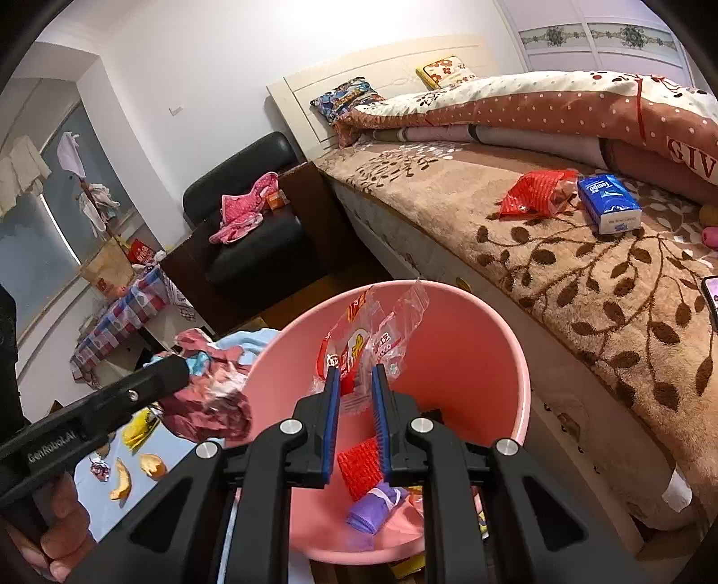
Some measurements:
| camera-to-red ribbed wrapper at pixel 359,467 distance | 27.3 centimetres. |
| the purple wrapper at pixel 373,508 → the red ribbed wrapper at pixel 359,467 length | 5.4 centimetres. |
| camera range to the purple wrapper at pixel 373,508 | 22.8 centimetres. |
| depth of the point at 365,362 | 14.1 centimetres. |
